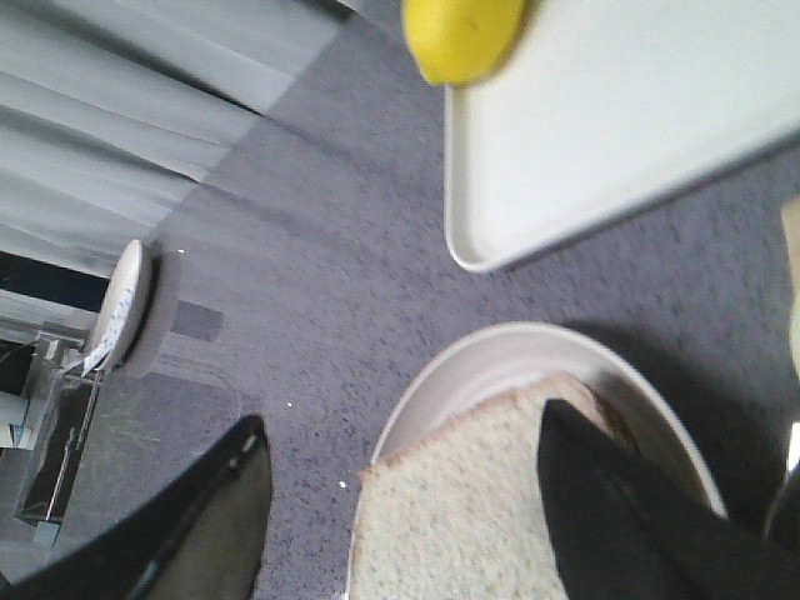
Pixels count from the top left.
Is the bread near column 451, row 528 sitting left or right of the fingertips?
right
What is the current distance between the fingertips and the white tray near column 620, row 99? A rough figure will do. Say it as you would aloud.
twenty-three centimetres
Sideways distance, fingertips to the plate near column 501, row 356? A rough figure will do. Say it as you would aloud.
four centimetres to the right
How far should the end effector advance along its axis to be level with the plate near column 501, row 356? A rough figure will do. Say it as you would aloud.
fifteen centimetres
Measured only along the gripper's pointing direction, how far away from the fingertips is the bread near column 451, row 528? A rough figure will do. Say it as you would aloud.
eight centimetres
